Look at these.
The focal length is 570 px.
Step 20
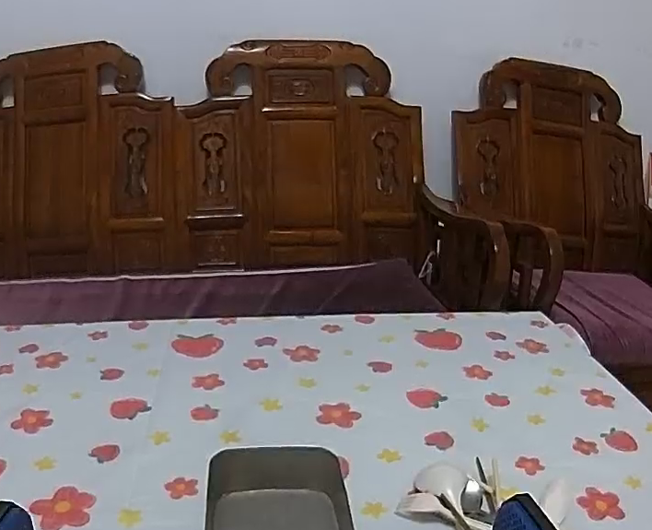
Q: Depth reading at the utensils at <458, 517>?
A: 487 mm
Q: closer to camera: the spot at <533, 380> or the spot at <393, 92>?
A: The spot at <533, 380>
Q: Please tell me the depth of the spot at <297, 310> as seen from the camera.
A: 1284 mm
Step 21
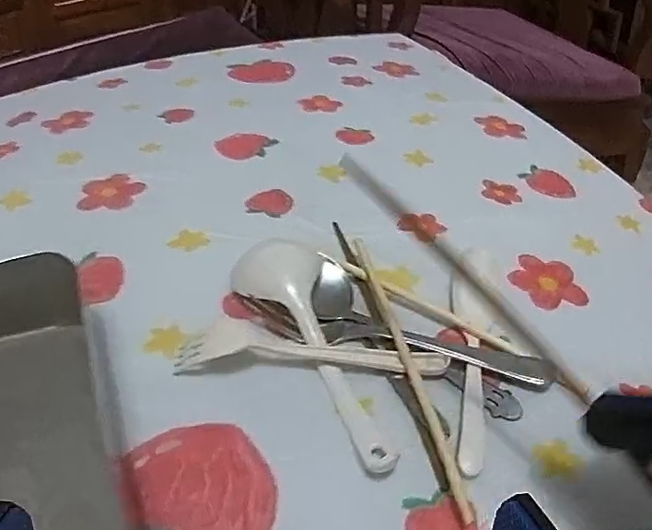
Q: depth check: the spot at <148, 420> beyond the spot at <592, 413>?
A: Yes
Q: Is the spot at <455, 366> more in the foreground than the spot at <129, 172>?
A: Yes
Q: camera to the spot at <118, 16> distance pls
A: 1151 mm
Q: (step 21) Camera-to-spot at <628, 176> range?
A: 1277 mm
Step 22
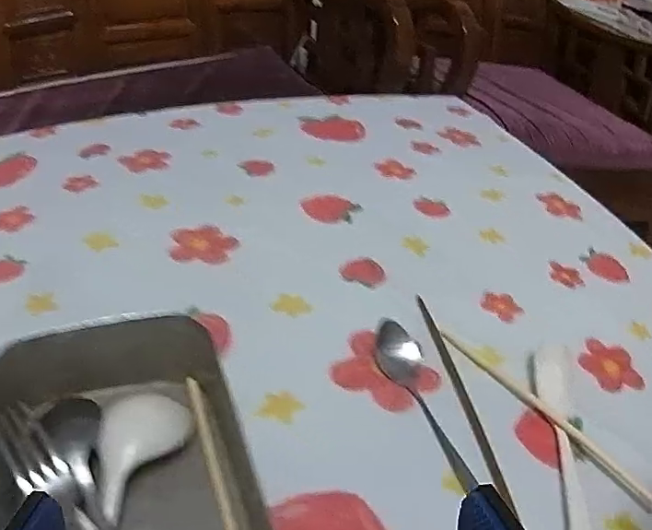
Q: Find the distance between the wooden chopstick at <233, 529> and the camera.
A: 251 mm
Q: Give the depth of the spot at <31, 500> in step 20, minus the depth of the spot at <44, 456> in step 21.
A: 242 mm
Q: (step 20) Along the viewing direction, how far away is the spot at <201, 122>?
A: 1540 mm
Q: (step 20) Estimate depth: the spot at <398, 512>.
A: 510 mm
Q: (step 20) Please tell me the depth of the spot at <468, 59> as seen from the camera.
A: 1630 mm
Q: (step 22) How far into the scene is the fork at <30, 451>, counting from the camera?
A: 236 mm
